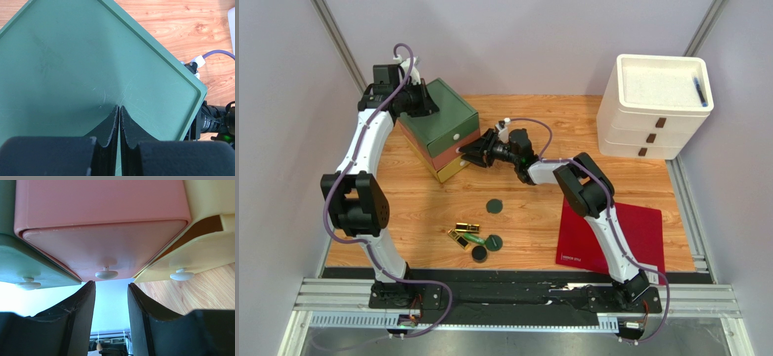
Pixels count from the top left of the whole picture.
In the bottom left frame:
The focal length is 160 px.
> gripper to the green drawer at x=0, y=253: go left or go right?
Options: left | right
left
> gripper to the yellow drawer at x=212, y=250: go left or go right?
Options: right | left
right
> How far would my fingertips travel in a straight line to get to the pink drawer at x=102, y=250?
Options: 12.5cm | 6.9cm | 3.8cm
6.9cm
